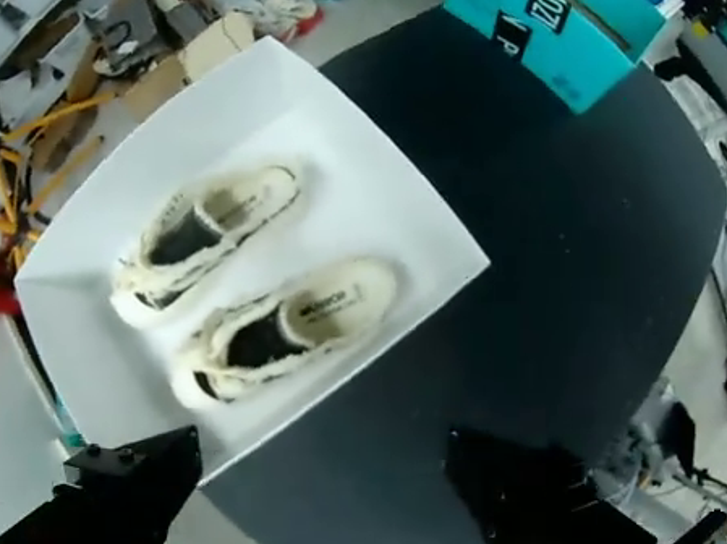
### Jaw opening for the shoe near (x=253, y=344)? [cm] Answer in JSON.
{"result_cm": 7}

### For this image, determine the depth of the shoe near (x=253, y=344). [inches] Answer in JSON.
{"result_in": 12}

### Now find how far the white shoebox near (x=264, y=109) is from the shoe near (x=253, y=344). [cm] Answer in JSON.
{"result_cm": 27}

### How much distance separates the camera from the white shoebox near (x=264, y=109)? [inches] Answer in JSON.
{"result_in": 14}

